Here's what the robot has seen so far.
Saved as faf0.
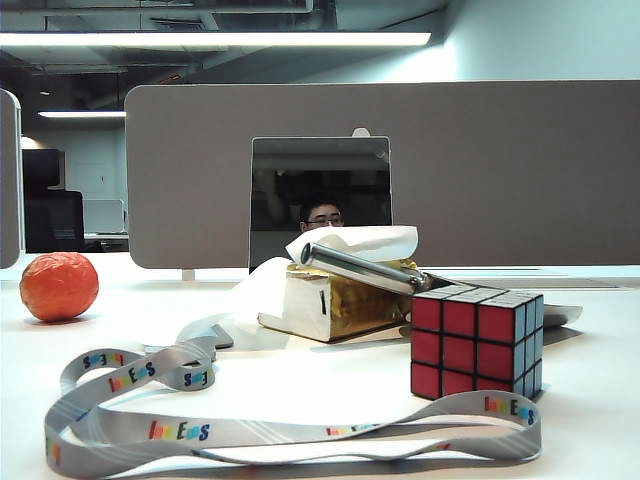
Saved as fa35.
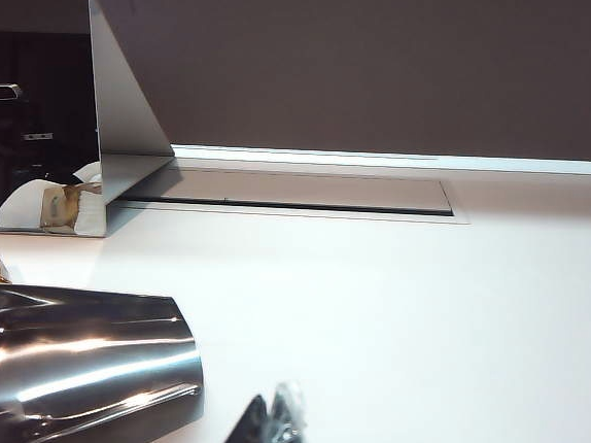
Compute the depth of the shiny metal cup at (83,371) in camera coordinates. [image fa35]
It's roughly 265 millimetres from the lens.
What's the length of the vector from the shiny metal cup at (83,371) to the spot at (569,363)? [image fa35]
Looks like 305 millimetres.
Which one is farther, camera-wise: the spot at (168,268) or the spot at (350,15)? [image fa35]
That would be the spot at (350,15).
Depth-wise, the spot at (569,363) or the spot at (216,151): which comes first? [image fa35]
That's the spot at (569,363).
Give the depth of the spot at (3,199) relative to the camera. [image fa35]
456 millimetres, roughly.
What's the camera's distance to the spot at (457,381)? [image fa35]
Close to 296 millimetres.
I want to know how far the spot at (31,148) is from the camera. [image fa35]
It's 442 millimetres away.
